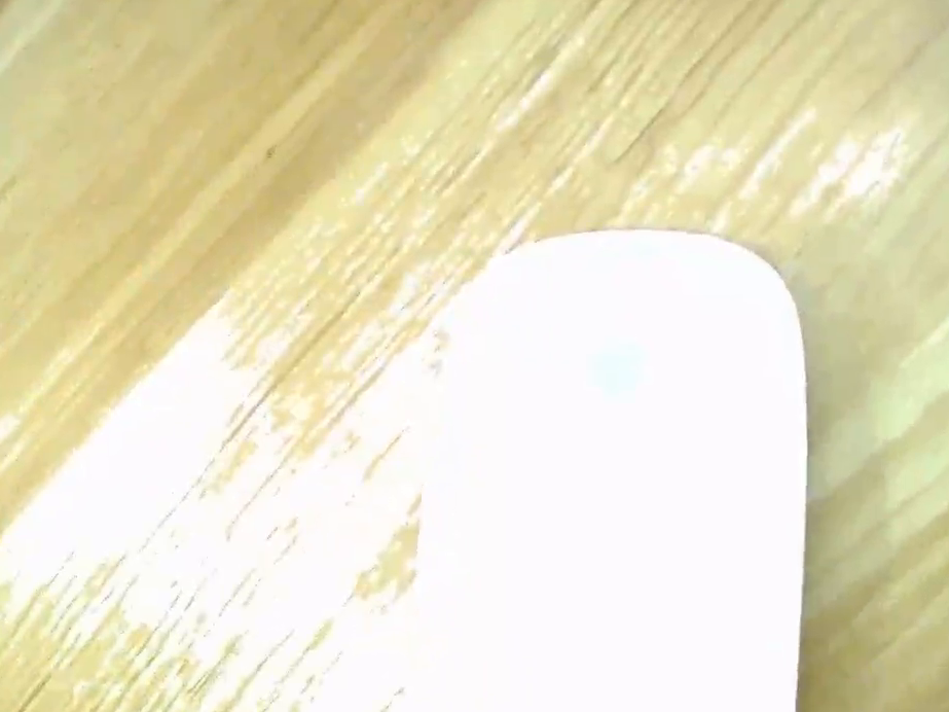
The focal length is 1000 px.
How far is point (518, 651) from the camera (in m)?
0.15
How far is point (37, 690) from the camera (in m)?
0.18
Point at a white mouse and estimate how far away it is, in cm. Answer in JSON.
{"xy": [609, 583], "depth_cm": 15.2}
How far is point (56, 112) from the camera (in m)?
0.19
